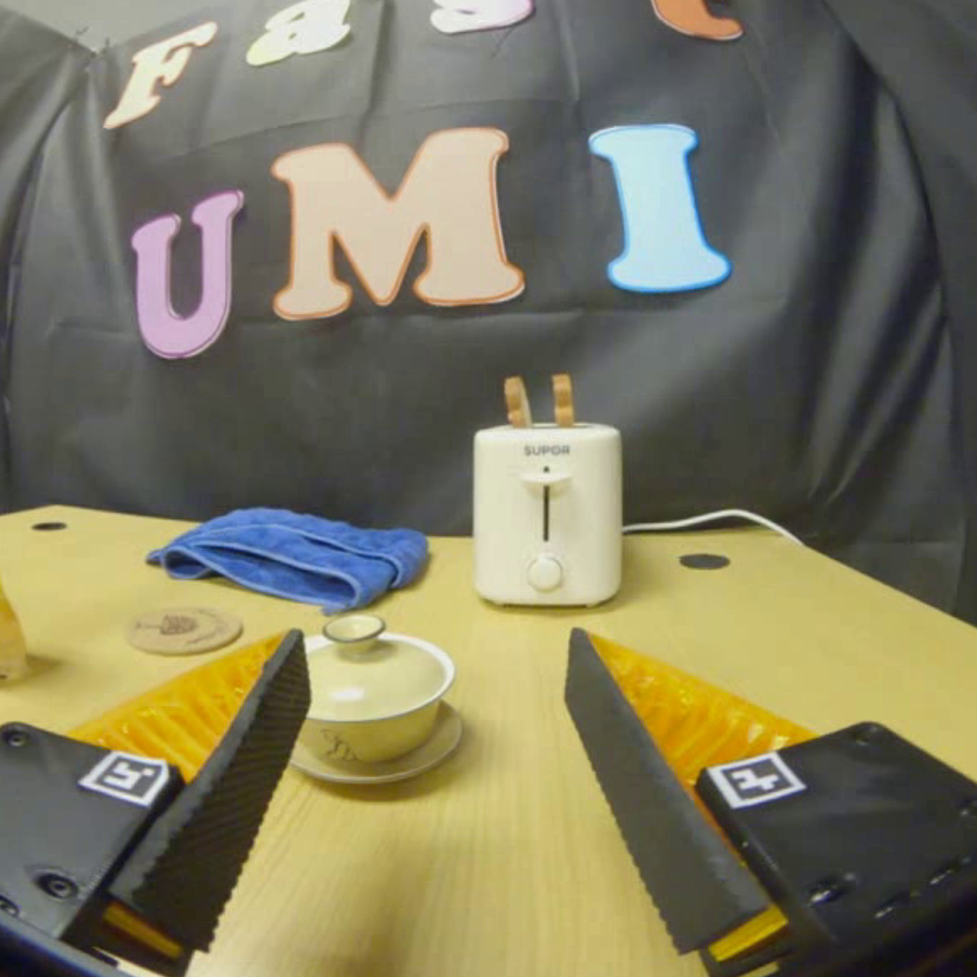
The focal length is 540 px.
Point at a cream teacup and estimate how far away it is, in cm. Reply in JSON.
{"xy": [374, 678], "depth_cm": 22.2}
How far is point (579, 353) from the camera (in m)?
0.802
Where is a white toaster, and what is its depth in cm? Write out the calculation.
Position in the image: (547, 532)
Opposite edges: (473, 514), (621, 514)
Apparent size = 621 - 473 = 148 px
Actual size ≈ 13.7 cm
Distance from the camera = focal length * actual size / apparent size = 540 * 13.7 / 148 = 50.0 cm
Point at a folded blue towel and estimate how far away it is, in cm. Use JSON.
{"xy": [295, 555], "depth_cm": 53.5}
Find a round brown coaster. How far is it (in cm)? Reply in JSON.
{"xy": [185, 629], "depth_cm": 39.1}
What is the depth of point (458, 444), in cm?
83.6
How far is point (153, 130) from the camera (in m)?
0.963
